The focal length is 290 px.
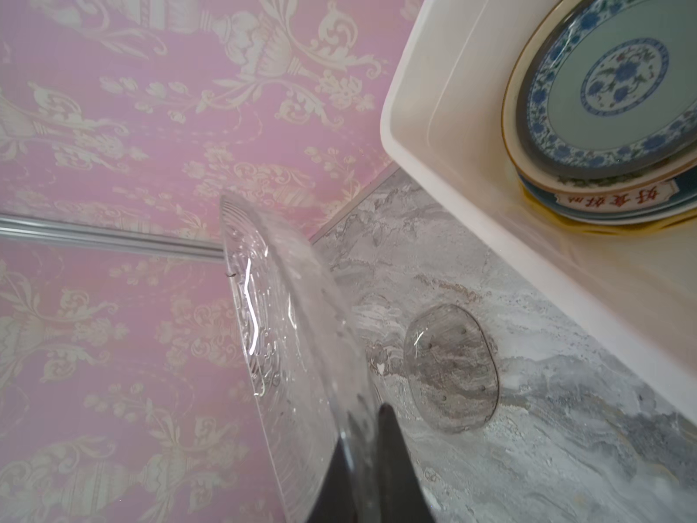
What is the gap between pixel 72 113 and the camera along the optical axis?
438mm

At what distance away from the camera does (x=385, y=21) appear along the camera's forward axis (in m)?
0.337

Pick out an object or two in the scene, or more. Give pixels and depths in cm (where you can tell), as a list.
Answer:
- white plastic bin [403,103]: 27.0 cm
- teal floral plate [634,86]: 20.8 cm
- smoky glass plate [451,366]
- clear ribbed glass plate [291,326]

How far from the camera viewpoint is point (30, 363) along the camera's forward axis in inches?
24.67

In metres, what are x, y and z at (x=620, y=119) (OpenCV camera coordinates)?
(0.213, -0.104, 0.212)

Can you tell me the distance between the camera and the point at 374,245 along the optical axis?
566 millimetres

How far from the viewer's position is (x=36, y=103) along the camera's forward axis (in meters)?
0.422

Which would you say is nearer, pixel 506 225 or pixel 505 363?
pixel 506 225

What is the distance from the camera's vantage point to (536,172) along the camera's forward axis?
0.810 ft

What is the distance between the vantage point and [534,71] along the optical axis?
0.262 m

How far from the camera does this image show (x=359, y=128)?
489mm

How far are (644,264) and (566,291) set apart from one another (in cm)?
17.3

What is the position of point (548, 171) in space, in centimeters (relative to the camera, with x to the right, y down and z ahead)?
(17.4, -7.4, 24.2)

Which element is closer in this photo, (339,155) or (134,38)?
(134,38)

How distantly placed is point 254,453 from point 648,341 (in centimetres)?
87.0

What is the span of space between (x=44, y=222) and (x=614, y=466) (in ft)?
3.329

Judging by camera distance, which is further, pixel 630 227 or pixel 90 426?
pixel 90 426

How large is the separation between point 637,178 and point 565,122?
0.081m
